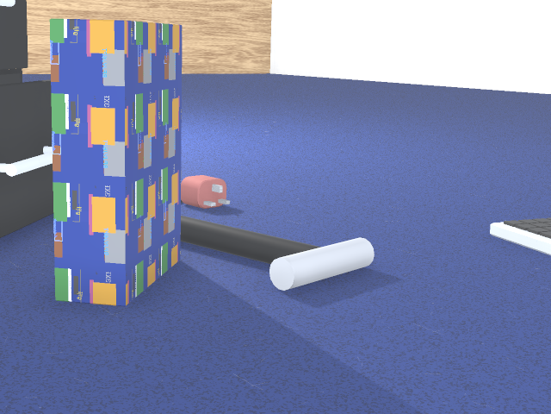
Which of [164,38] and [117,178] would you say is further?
[164,38]

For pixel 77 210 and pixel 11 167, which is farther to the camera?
pixel 11 167

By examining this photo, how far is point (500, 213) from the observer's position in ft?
3.458

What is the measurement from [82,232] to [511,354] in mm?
317

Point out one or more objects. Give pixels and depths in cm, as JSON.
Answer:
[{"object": "box", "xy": [114, 156], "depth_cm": 62.8}, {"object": "plug", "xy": [203, 191], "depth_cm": 102.4}]

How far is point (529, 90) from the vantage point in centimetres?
389.4

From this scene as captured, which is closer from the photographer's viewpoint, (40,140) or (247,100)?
(40,140)

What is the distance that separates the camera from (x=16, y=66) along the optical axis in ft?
3.240

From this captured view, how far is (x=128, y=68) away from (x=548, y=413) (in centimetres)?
36.3

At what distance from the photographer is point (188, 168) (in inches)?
52.87

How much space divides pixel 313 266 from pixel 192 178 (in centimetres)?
36.3

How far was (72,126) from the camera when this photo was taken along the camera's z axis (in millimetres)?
630

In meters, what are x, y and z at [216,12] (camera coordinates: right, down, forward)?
(-0.335, -1.103, 4.931)

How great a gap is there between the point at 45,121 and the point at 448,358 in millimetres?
529

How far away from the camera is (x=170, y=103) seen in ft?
2.397

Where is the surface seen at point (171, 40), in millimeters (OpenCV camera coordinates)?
(-86, -138, 722)

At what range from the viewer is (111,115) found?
2.045 feet

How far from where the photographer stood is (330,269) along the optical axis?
0.728 m
